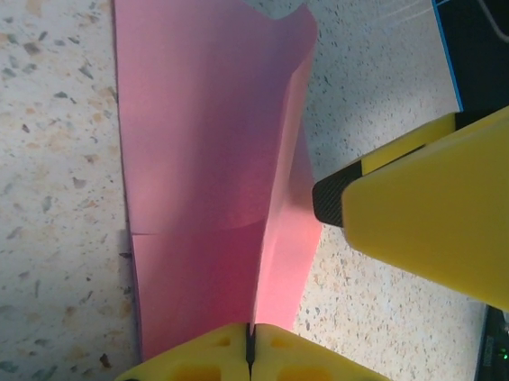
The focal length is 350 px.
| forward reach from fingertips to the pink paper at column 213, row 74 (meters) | 0.066 |
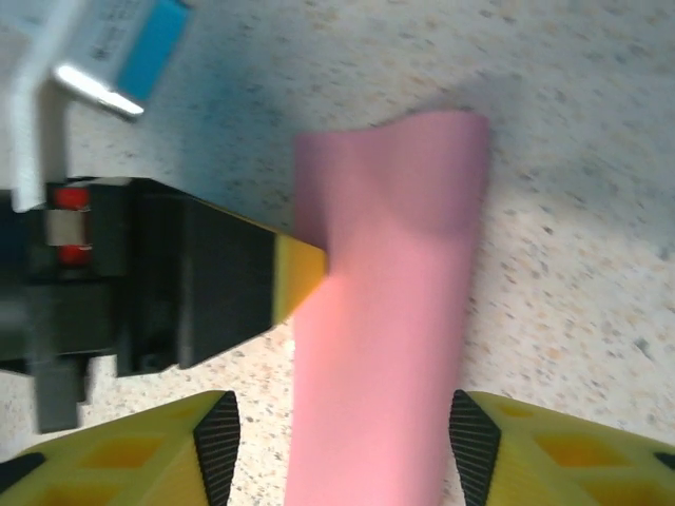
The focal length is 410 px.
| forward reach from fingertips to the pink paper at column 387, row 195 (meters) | 0.096 |
